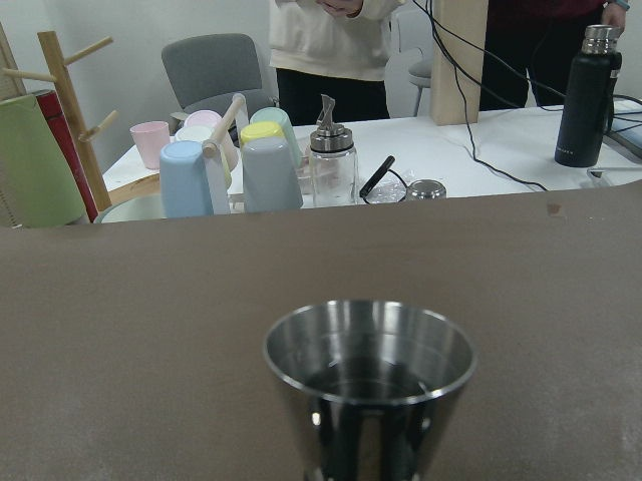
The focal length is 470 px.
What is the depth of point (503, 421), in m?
0.263
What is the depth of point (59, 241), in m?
0.491
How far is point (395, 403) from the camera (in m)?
0.164
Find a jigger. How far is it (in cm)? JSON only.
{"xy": [373, 373], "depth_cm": 22.7}
